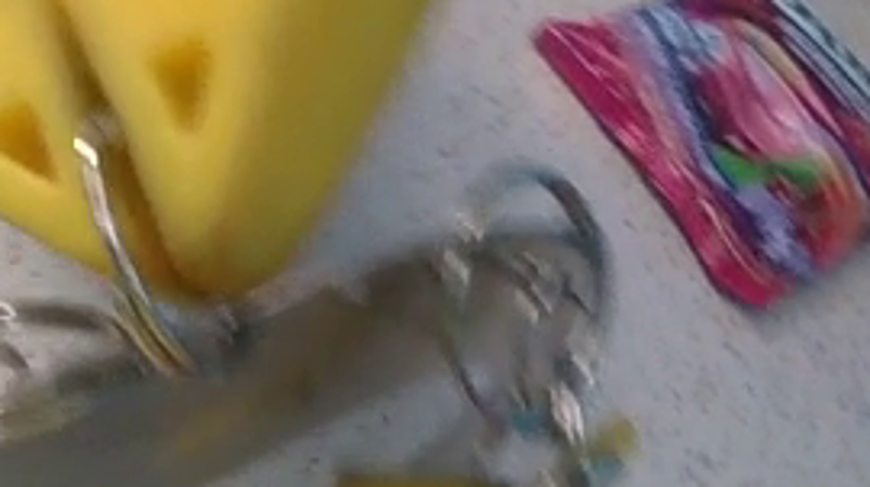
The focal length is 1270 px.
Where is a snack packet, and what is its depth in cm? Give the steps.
Position in the image: (742, 114)
Opposite edges: (662, 0), (852, 248)
Size in pixels = sqrt((852 - 662)**2 + (248 - 0)**2) = 312 px
Real size ~ 11.4 cm
Distance = focal length * real size / size in pixels = 1270 * 11.4 / 312 = 46.4 cm
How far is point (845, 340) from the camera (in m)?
0.451
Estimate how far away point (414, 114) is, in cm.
42.0
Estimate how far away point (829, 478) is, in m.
0.406
